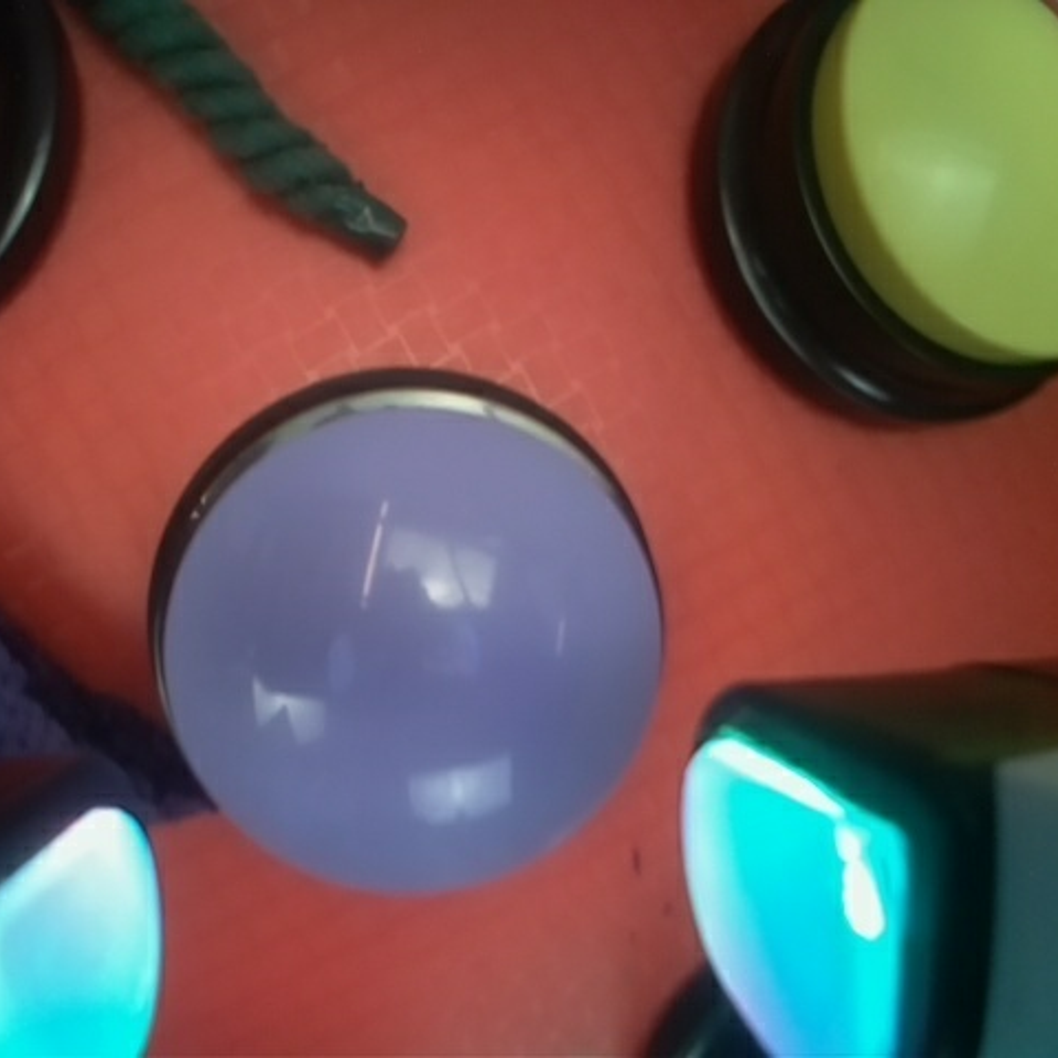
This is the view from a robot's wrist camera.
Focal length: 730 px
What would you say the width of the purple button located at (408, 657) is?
About 72 mm, judging by the image.

